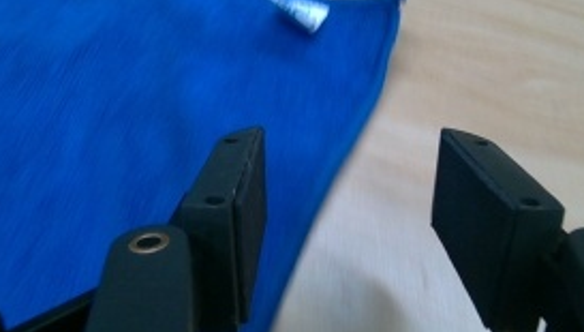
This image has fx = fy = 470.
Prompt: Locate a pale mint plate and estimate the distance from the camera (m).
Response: Pale mint plate not visible.

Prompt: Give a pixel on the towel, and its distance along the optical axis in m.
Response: (22, 86), 0.163 meters

